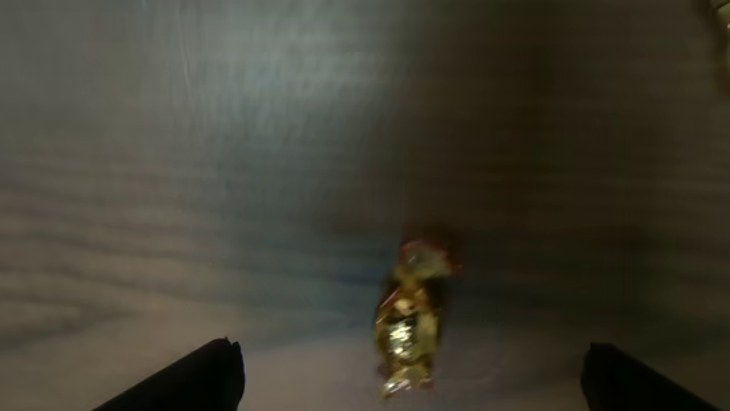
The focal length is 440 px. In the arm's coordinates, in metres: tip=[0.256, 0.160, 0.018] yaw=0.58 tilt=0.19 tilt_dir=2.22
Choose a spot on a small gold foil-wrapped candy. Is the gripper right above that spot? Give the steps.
Small gold foil-wrapped candy: at (410, 315)
Spot straight below the gripper: (421, 286)
Error right in the image ≈ -0.003 m
Error up in the image ≈ -0.009 m
Image right, in the arm's axes = (cos(yaw), sin(yaw)) = (cos(0.58), sin(0.58)) = (0.836, 0.548)
Image up, in the arm's axes = (-sin(yaw), cos(yaw)) = (-0.548, 0.836)
Move = error right × image right + error up × image up = -0.003 × (0.836, 0.548) + (-0.009) × (-0.548, 0.836) = (0.002, -0.009) m
New position = tip + move = (0.256, 0.160) + (0.002, -0.009) = (0.258, 0.151) m
Distance to move = √(0.002² + (-0.009)²) = 0.009 m
Lined up (within 0.02 m)? 0.009 < 0.02, so yes
